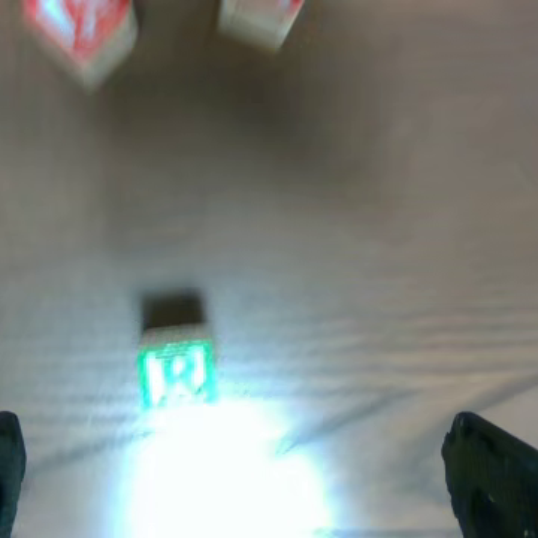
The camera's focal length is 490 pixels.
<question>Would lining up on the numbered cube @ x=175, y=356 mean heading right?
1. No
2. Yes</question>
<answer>1</answer>
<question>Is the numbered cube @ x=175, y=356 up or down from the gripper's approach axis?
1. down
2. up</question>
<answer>1</answer>
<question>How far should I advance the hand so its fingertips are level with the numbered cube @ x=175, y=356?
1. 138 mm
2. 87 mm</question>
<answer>2</answer>
